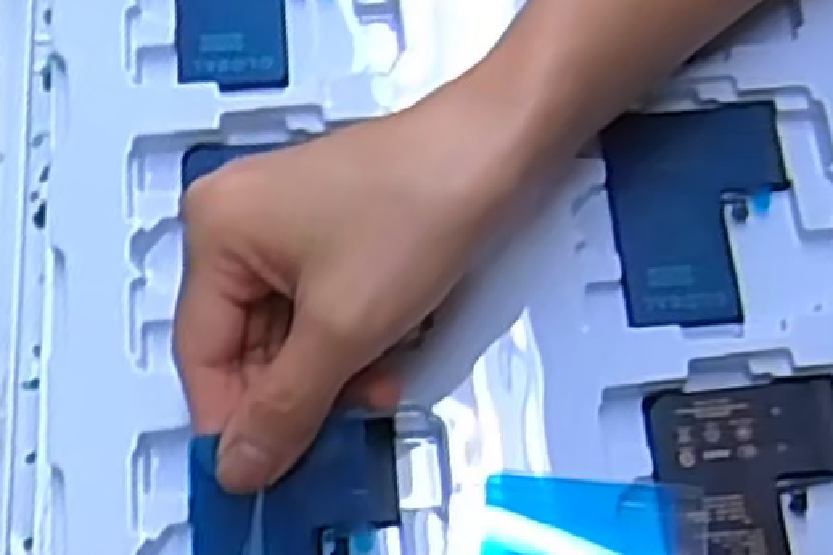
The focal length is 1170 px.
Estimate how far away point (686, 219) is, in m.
0.39
